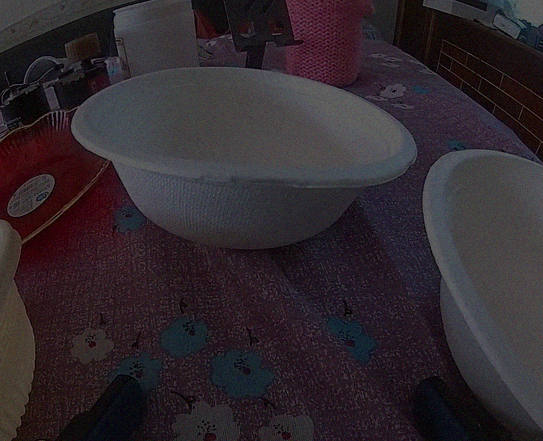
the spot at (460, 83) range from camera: 93.2 cm
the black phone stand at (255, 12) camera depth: 26.0 cm
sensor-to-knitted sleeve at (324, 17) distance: 26.4 cm
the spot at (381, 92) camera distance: 30.8 cm
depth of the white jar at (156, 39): 28.8 cm
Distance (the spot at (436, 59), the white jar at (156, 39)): 117.0 cm
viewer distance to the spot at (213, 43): 49.4 cm
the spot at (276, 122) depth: 20.1 cm
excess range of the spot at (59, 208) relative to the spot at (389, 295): 5.7 cm
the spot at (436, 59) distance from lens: 106.0 cm
